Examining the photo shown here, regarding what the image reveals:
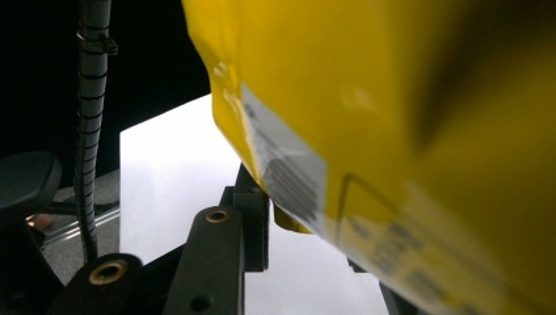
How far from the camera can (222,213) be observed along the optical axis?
0.082 metres

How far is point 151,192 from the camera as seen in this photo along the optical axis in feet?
0.982

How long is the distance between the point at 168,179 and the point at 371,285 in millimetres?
224

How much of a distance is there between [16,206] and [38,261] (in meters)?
0.087

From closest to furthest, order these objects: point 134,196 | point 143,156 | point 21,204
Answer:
point 21,204 < point 134,196 < point 143,156

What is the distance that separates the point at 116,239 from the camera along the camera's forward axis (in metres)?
1.084

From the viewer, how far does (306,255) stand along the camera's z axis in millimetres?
215

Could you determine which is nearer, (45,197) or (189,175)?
(45,197)

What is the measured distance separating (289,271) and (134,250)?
14.4cm

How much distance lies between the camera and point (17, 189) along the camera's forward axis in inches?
9.23

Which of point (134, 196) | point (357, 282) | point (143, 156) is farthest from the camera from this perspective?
point (143, 156)

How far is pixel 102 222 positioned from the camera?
3.785 ft

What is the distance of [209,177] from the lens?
0.969 feet

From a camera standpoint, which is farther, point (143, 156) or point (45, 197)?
point (143, 156)

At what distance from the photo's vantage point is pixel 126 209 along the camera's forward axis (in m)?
0.291

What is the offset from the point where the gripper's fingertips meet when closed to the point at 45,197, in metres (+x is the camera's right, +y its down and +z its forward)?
(-0.203, 0.027, 0.124)

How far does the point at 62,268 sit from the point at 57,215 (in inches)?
11.40

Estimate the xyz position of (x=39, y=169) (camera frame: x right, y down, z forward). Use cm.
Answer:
(-21.2, 1.1, 25.2)

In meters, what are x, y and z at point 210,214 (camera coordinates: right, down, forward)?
(-0.019, 0.016, 0.081)

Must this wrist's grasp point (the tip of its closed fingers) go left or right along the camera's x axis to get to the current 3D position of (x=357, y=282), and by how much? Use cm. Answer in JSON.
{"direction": "right", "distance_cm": 4.5}

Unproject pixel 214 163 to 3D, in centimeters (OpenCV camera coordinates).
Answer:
(-6.8, 0.7, 30.8)

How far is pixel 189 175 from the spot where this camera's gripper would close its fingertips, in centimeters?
21.8

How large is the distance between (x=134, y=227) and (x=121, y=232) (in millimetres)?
13

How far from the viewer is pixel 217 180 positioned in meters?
0.290

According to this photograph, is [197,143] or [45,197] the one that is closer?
[45,197]
